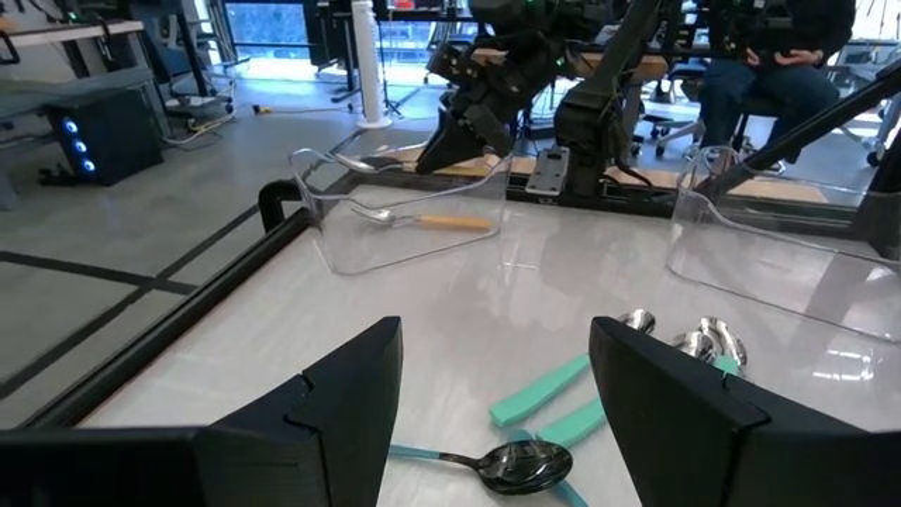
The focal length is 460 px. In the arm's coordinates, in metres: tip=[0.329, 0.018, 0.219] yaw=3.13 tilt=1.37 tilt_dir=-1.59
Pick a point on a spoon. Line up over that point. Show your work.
Spoon: pixel (527, 465)
Going straight down, the gripper lands: below the image
Offset right in the image: about 0.038 m
Offset up in the image: about 0.102 m
Image right, in the arm's axes = (cos(yaw), sin(yaw)) = (cos(3.13), sin(3.13)) = (-1.000, 0.012)
Image up, in the arm's axes = (-sin(yaw), cos(yaw)) = (-0.012, -1.000)
Move = offset right * image right + offset up * image up = 0.038 * (-1.000, 0.012) + 0.102 * (-0.012, -1.000) = (-0.039, -0.102) m
Goal = tip + move = (0.329, 0.018) + (-0.039, -0.102) = (0.290, -0.084) m
Length of the move = sqrt((-0.039)^2 + (-0.102)^2) = 0.109 m
Already lined up (within 0.02 m)? 0.109 >= 0.02, so no
